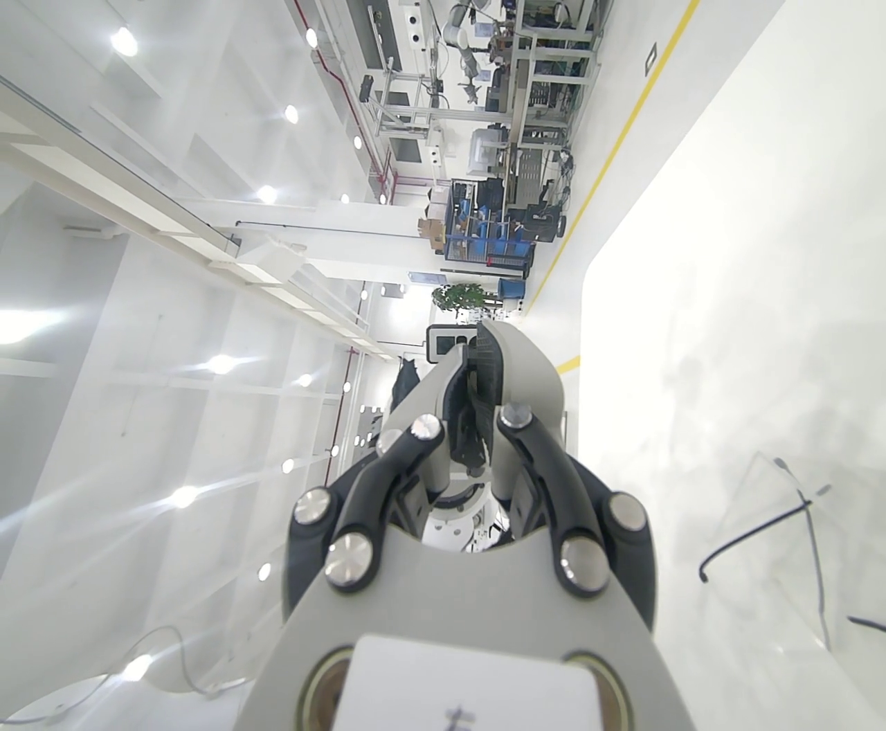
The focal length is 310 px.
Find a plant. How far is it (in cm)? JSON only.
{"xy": [450, 298], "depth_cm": 611.0}
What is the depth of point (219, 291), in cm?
501.3
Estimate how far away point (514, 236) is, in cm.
480.5
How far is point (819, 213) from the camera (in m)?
0.191
